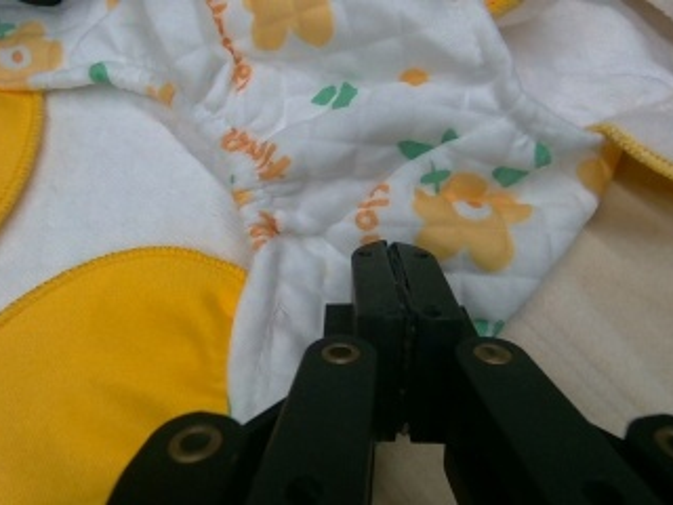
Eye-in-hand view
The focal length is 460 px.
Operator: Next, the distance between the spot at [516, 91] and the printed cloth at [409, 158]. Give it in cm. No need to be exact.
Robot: About 3cm
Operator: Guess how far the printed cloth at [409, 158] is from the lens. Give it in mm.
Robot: About 100mm
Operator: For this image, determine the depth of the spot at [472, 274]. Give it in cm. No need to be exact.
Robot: About 9cm
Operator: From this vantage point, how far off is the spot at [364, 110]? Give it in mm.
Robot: About 99mm
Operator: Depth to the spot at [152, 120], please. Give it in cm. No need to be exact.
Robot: About 12cm
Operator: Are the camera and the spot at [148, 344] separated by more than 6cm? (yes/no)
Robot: Yes
